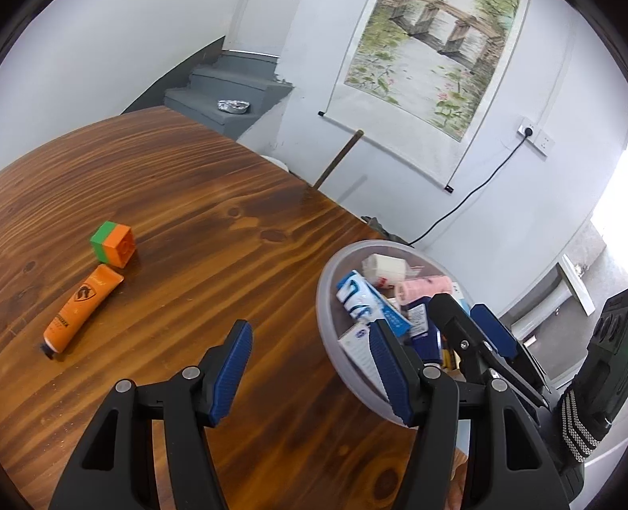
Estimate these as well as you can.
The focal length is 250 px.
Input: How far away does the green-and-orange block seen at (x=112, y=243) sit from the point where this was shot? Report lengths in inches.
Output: 6.8
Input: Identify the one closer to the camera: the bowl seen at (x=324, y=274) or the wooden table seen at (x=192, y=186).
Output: bowl
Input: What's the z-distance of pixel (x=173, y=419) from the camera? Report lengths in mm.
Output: 49
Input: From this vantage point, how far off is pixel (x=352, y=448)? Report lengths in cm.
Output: 15.0
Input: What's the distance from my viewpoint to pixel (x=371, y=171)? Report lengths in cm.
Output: 117.1
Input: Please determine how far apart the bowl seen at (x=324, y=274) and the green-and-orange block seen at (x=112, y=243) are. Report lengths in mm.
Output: 209
